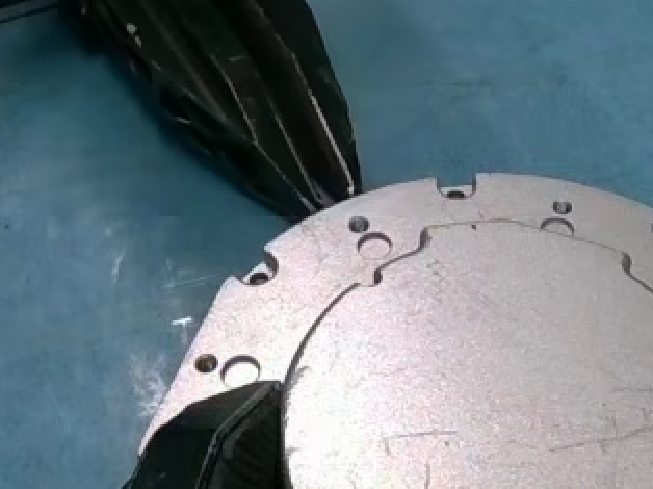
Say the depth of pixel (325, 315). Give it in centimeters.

10.9

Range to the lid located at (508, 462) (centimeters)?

9.1

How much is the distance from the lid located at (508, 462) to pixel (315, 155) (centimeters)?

9.2

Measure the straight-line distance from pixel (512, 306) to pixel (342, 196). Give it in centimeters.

6.7

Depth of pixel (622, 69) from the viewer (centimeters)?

20.3

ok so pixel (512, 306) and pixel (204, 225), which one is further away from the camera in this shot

pixel (204, 225)

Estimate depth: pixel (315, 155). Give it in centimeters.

16.9

